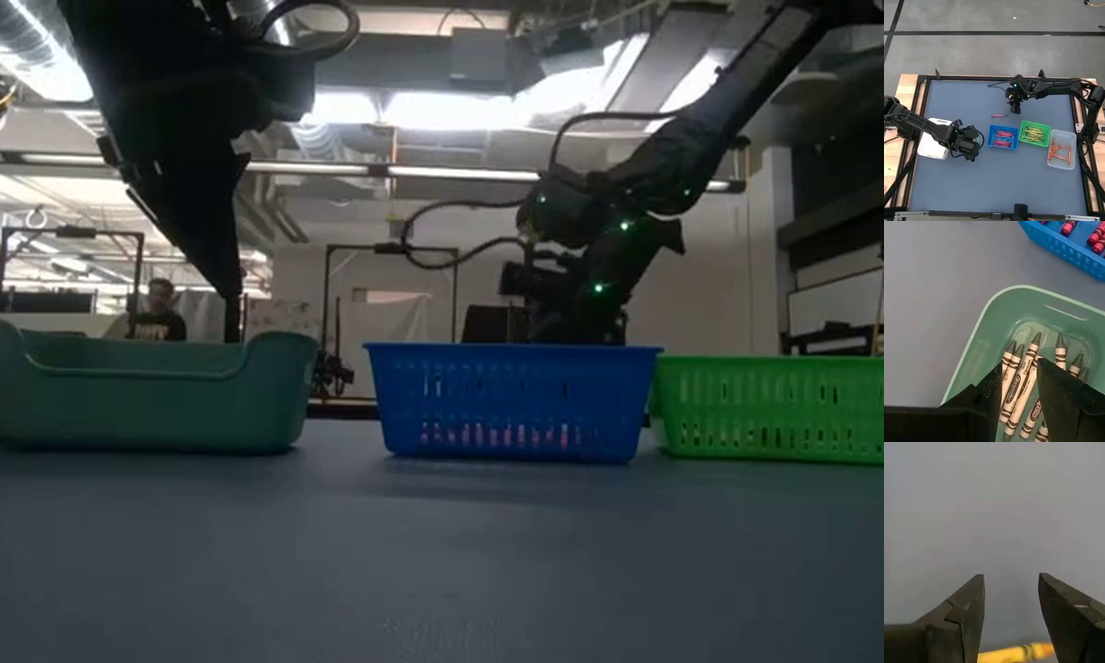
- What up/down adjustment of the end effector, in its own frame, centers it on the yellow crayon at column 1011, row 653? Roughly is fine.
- Down 4 centimeters.
